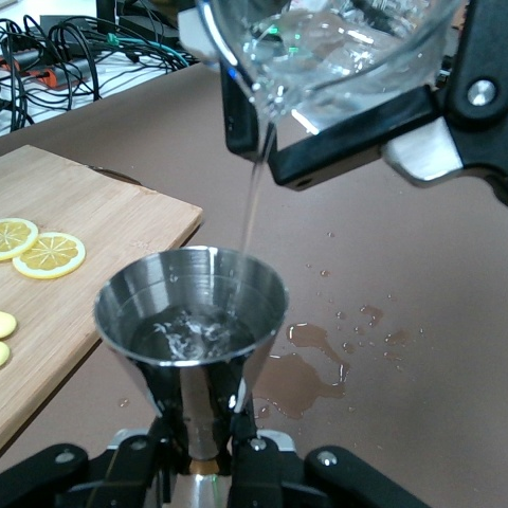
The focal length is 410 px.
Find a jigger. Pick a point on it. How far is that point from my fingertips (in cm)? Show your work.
Where the fingertips would meet: at (208, 413), depth ≈ 16.4 cm
Jigger: at (192, 314), depth ≈ 12.9 cm
Ahead = object depth − fingertip depth = 12.9 − 16.4 = -3.5 cm
Right of the fingertips ≈ -0.3 cm
Down from the fingertips ≈ -4.4 cm
Straight-line distance = √(ahead² + right² + down²) = √((-3.5)² + (-0.3)² + (-4.4)²) = 5.6 cm
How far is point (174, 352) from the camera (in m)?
0.126
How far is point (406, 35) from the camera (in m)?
0.119
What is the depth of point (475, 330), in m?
0.417
